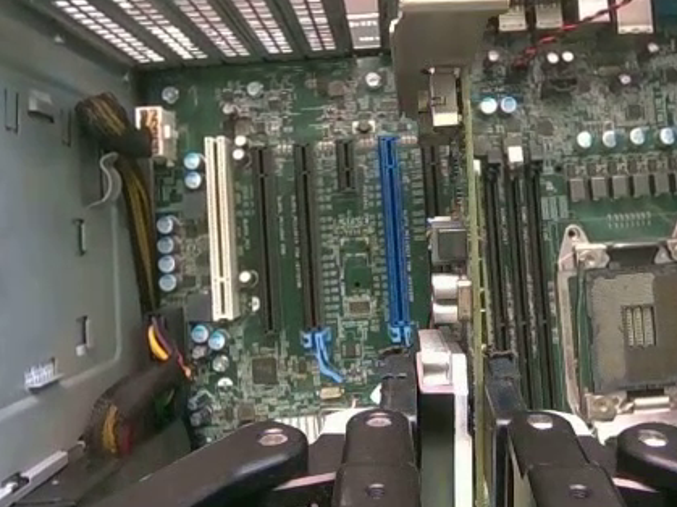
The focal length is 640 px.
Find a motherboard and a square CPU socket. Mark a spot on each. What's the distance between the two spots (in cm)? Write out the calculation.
Motherboard: pixel (311, 212), depth: about 30.4 cm
Square CPU socket: pixel (639, 305), depth: about 30.6 cm
Gap in the image plane: about 16.4 cm
Depth gap = 30.6 - 30.4 = 0.2 cm
Straight-line distance = sqrt(gap in the image plane^2 + depth gap^2) = sqrt(16.4^2 + 0.2^2) = 16.4 cm
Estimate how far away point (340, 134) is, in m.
0.311
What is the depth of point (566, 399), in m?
0.302
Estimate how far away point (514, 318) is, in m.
0.303
